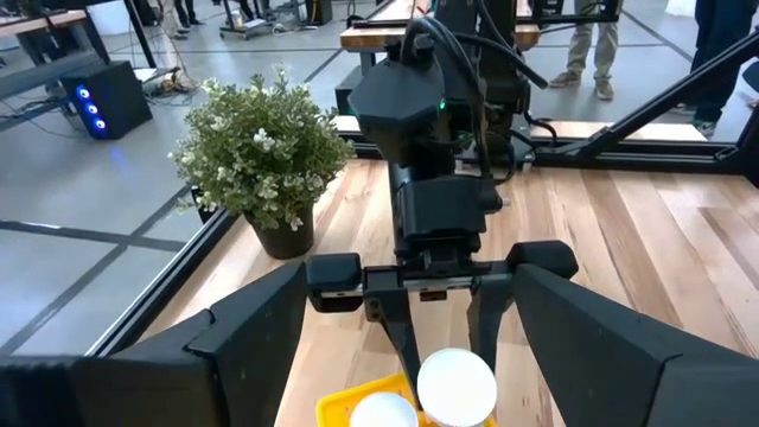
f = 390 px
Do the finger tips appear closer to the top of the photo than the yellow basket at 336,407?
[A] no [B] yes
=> B
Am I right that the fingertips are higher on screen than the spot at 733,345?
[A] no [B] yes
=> B
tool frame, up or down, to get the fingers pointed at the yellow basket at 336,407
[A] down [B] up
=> A
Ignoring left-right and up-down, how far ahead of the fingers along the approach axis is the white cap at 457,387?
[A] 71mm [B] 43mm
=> A
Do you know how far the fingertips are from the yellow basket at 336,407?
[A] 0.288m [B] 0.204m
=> B
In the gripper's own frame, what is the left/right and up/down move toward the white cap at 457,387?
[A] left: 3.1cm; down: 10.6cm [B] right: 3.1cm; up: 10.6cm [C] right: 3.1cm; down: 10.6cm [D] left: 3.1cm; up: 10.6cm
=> C
